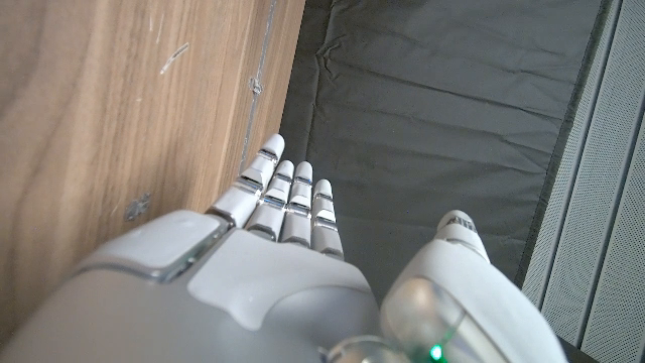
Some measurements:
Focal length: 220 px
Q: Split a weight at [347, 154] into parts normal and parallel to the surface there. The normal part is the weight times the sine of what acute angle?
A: 1 deg
